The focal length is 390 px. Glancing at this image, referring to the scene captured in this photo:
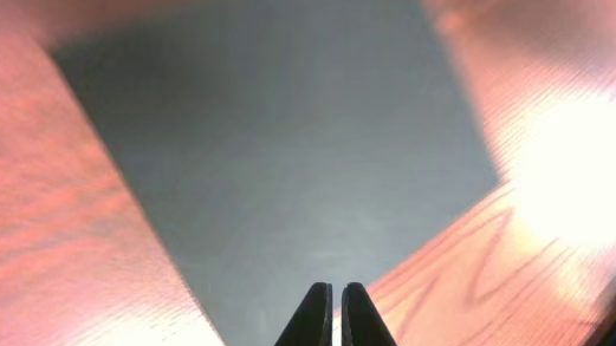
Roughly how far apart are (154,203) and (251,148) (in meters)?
0.052

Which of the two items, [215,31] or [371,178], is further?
[371,178]

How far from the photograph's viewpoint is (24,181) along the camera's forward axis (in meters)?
0.242

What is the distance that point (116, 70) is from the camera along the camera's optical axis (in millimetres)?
181

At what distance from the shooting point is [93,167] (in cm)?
25.5

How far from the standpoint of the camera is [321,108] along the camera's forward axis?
0.694 feet

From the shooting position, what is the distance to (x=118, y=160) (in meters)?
0.179

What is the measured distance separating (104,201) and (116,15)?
0.123 m

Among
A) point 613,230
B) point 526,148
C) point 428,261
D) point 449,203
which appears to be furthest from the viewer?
point 613,230

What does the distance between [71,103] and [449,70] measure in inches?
9.55

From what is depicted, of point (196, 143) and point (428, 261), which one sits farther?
point (428, 261)

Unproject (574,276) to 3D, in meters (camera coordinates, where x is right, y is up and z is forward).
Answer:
(0.297, -0.116, 0.407)

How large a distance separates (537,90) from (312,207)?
0.325 metres

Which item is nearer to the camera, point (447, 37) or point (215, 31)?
point (215, 31)

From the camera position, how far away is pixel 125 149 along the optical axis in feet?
0.591

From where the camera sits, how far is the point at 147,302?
0.263 metres

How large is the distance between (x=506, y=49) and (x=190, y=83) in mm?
334

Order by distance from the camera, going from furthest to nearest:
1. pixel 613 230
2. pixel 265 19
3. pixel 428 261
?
pixel 613 230, pixel 428 261, pixel 265 19

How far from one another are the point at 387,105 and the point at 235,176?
97mm

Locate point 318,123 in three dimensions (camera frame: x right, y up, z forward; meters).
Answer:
(0.006, 0.027, 0.211)

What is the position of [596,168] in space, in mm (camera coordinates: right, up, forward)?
(339, 5, 425)

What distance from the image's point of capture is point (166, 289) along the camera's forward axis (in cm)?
26.7

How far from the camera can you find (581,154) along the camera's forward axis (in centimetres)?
41.5
